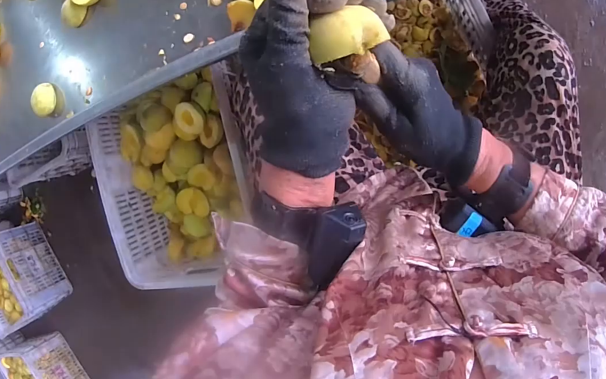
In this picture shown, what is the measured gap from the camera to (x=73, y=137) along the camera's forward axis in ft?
2.378

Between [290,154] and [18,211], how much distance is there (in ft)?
4.828

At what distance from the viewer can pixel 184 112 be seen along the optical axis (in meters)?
0.628

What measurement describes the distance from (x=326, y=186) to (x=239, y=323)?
0.425 feet

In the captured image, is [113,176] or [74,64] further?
[113,176]

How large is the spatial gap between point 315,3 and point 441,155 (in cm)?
15.7

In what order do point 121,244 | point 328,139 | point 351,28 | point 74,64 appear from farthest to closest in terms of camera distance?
point 121,244 → point 74,64 → point 328,139 → point 351,28

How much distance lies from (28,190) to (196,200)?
0.930m

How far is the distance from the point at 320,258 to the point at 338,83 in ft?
0.443

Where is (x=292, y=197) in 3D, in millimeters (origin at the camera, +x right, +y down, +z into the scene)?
(-8, 6, 273)

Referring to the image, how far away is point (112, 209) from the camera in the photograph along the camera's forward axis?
0.694 meters

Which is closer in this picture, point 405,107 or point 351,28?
point 351,28

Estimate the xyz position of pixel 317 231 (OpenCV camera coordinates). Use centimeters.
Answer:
(1.1, 3.2, 26.9)

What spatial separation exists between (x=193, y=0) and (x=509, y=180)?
0.463 meters

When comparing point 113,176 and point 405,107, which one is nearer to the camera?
point 405,107

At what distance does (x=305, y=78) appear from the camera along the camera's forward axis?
0.725 feet

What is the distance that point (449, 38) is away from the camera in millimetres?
580

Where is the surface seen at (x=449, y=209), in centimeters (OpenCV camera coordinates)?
(13.8, 2.1, 31.3)

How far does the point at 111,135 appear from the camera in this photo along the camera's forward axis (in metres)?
0.712

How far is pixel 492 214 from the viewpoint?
0.291 meters

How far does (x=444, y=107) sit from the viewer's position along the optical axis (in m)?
0.264

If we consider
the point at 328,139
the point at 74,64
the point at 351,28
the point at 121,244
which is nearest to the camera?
the point at 351,28

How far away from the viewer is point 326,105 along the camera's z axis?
0.237m
